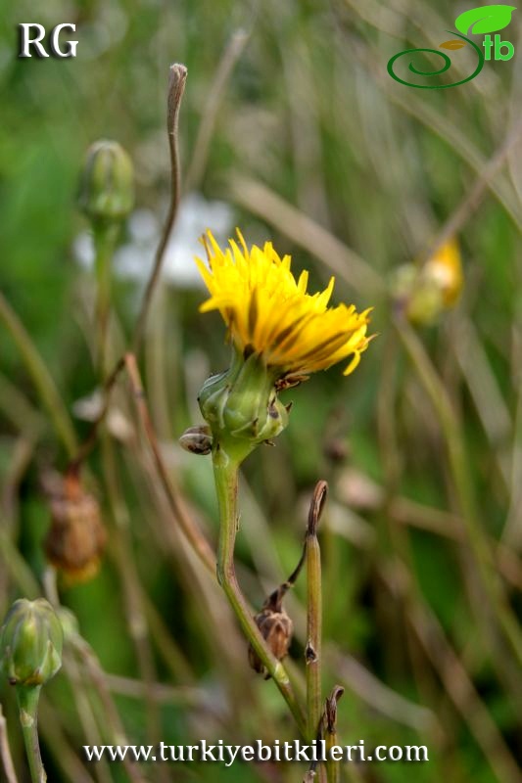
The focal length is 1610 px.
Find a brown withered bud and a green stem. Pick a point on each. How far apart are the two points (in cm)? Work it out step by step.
Brown withered bud: pixel (74, 530), depth ≈ 25.0 cm
Green stem: pixel (232, 583), depth ≈ 17.1 cm
Gap in the image plane ≈ 2.6 cm
Depth gap = 25.0 − 17.1 = 7.9 cm
Total distance = √(gap in the image plane² + depth gap²) = √(2.6² + 7.9²) = 8.3 cm
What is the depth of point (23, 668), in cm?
18.1
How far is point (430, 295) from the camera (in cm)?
28.3
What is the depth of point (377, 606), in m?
0.318
